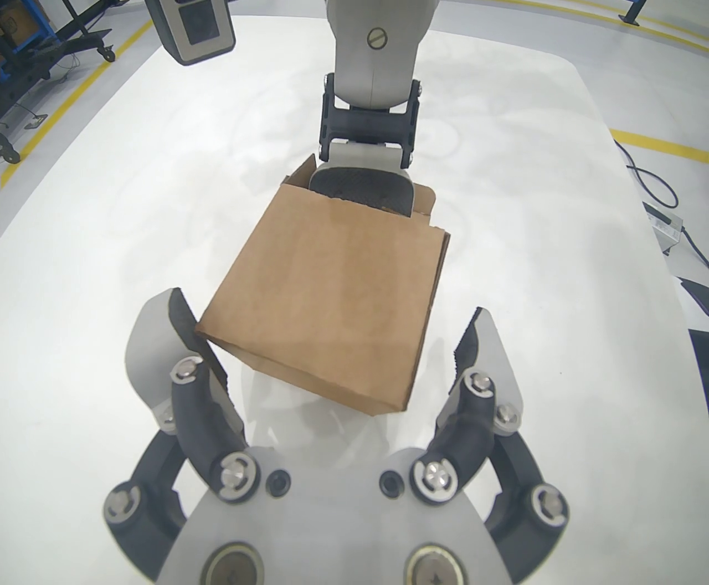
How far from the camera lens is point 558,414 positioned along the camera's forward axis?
0.530 ft

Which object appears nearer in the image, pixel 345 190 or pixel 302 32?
pixel 345 190

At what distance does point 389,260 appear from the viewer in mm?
107

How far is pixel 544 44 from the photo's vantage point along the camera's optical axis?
1.519 metres

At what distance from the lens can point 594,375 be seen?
0.172 m

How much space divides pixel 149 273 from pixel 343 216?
17.3 cm

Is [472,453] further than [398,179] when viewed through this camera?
No

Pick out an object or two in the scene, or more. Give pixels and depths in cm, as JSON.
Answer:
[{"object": "carton", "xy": [332, 299], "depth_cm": 9.7}]

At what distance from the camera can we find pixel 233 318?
0.096 metres

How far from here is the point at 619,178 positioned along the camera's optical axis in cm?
25.2

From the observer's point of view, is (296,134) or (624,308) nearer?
(624,308)

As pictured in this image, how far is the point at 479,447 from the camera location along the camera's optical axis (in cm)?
6.5

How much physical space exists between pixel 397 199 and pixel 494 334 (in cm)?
8.4

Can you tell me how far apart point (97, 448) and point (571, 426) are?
295 mm

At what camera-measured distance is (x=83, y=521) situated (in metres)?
0.133

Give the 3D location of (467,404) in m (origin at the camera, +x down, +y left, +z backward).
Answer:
(0.032, -0.038, -0.077)

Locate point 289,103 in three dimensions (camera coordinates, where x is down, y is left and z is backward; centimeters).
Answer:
(-21.3, 5.4, -28.5)
